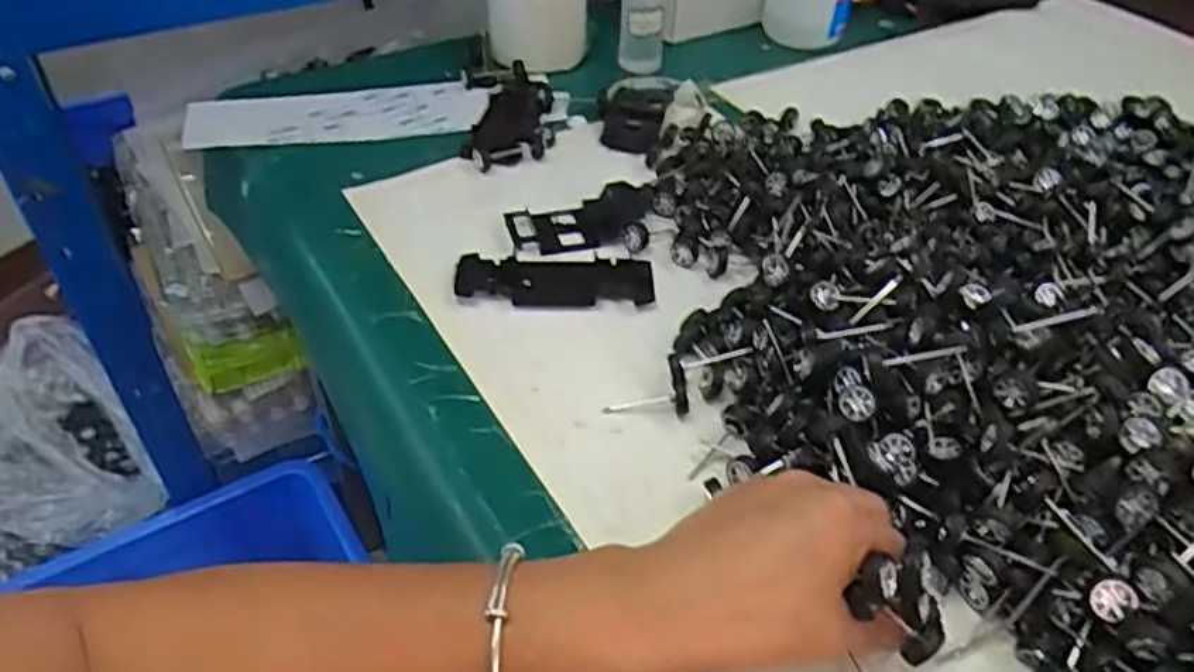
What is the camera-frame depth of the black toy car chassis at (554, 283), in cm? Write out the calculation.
Edges: (454, 278), (654, 286)
True size across the line of sight ≈ 12.9 cm
Size in pixels = sqrt((654 - 454)^2 + (286 - 278)^2) = 200 px
Focal length ≈ 830 px
Depth = focal length * true size / size in pixels = 830 * 12.9 / 200 = 53.5 cm
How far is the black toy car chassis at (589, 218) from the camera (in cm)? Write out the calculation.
Edges: (503, 214), (651, 211)
True size across the line of sight ≈ 10.2 cm
Size in pixels = sqrt((651 - 503)^2 + (214 - 211)^2) = 148 px
Depth = focal length * true size / size in pixels = 830 * 10.2 / 148 = 57.2 cm
